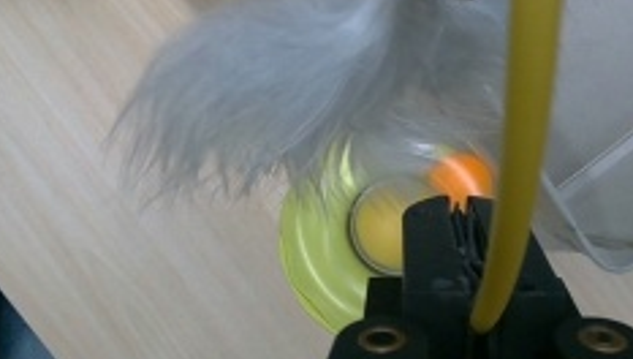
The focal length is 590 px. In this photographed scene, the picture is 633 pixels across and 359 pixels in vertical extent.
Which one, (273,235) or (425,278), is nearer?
(425,278)

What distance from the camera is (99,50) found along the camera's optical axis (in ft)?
1.534

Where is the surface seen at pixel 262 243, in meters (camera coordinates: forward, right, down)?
(0.451, -0.039, 0.048)

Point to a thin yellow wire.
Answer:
(531, 88)

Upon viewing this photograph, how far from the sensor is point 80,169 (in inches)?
18.21

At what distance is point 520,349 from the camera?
7.7cm

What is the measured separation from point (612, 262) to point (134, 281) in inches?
13.29

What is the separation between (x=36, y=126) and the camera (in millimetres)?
466

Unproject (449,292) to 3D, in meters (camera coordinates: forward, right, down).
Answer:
(0.083, 0.019, 0.016)

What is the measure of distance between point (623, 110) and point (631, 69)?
3.3 centimetres

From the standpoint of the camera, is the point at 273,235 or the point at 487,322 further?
the point at 273,235

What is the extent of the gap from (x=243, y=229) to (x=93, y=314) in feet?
0.406

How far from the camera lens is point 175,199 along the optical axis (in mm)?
457

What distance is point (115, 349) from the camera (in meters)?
0.453

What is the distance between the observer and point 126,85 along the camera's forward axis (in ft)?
1.523

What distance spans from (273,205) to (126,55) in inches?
6.06

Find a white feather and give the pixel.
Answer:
(297, 74)

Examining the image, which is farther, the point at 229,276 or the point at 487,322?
the point at 229,276

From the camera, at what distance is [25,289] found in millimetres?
459
